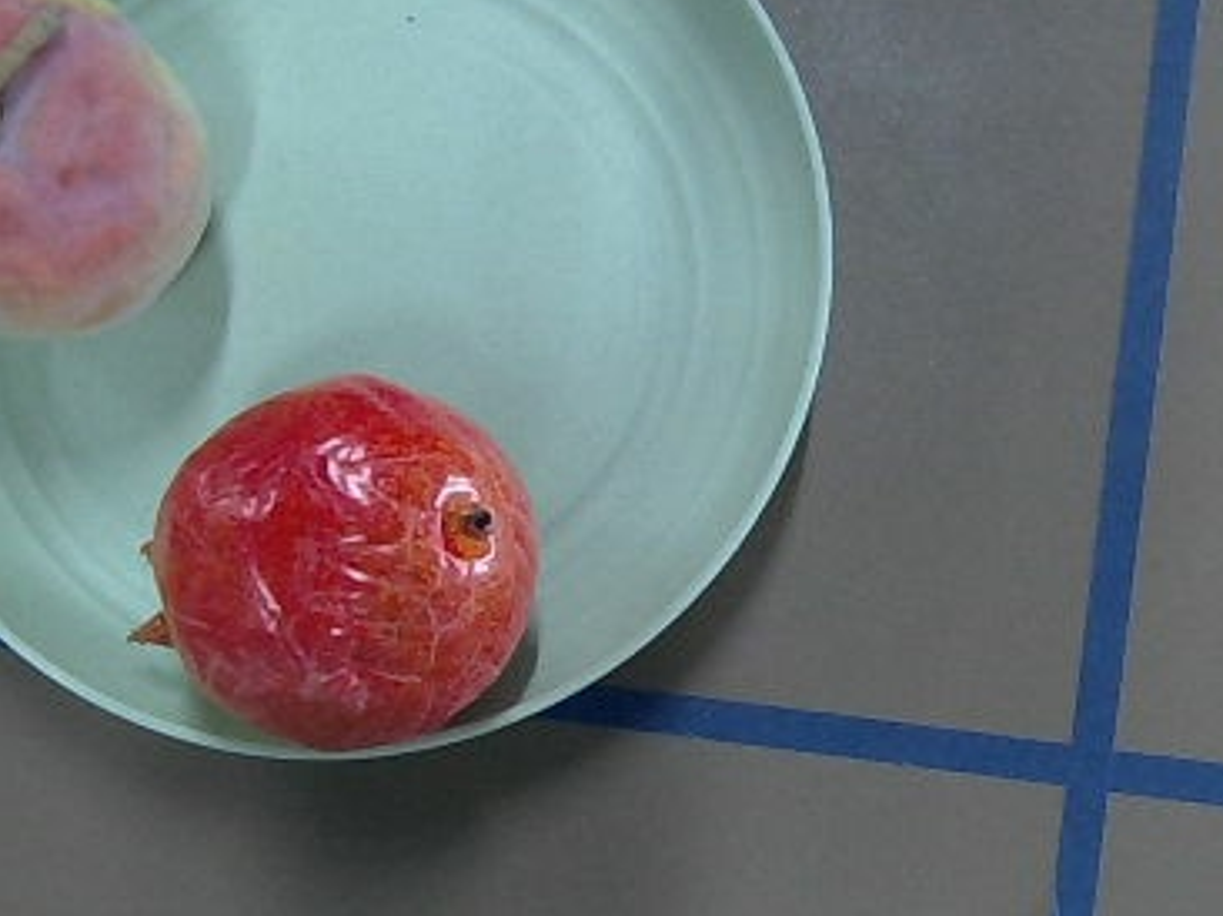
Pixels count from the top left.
<question>How wide must the gripper open to fit around the red fruit at (342,553) in cm? Leave out the unit.</question>
<answer>7.8</answer>
<question>Estimate the distance from the camera to the mint green plate. Answer in cm. Leave out the unit.</question>
<answer>38.4</answer>
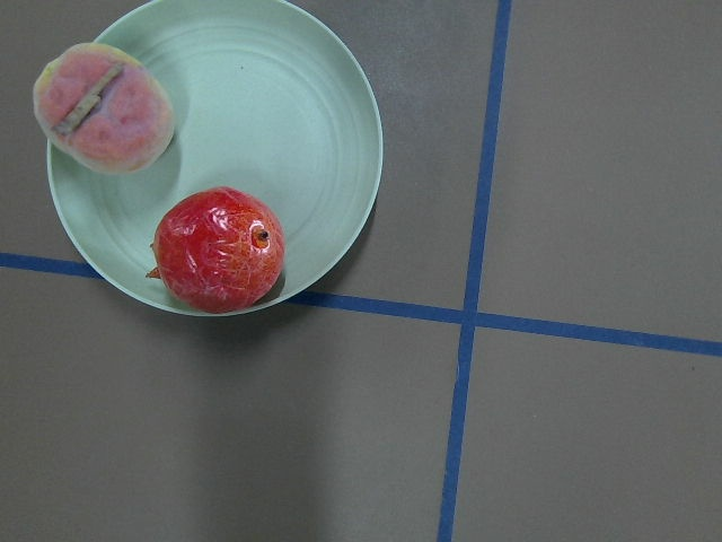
<question>Estimate the distance from the camera to the red fruit at (219,245). Answer in cm. Leave out the unit.</question>
<answer>30.7</answer>
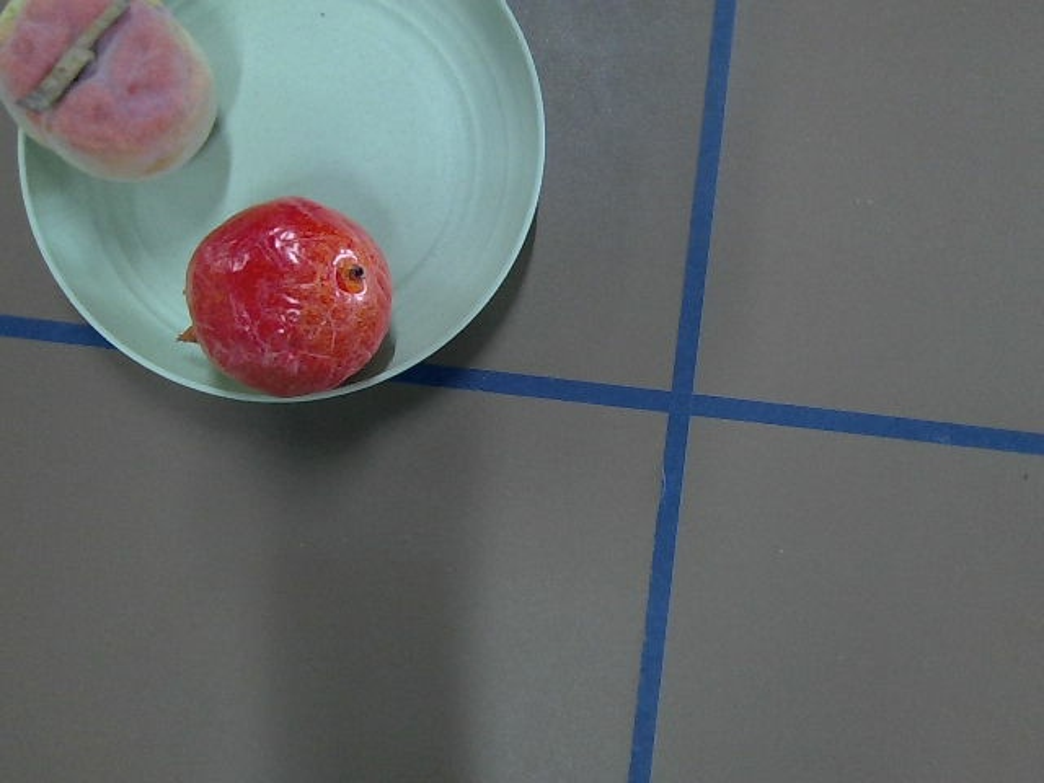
<question>Estimate the distance from the camera to the red fruit at (287,286). Answer in cm. Leave out the unit.</question>
<answer>28.0</answer>
